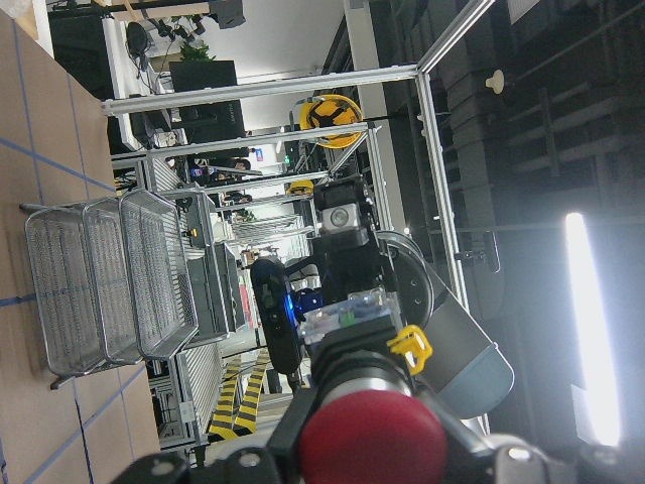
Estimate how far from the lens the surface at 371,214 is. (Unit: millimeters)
250 mm.
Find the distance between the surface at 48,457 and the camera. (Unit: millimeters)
678 mm.
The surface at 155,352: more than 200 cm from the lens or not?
No.
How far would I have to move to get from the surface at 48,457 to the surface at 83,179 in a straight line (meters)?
0.578 m.
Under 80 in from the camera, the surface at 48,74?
Yes.
